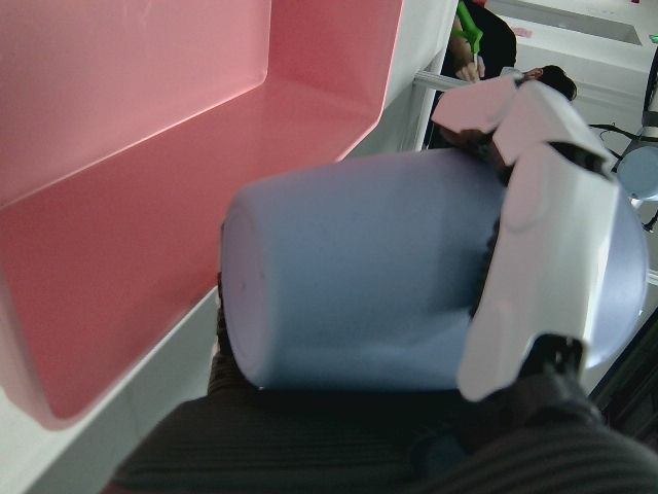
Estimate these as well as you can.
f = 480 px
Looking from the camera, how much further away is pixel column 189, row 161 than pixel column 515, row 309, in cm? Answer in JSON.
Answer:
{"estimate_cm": 21.4}
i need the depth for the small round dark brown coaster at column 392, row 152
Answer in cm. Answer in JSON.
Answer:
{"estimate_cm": null}
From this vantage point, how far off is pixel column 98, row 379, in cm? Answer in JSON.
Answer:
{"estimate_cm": 17.3}
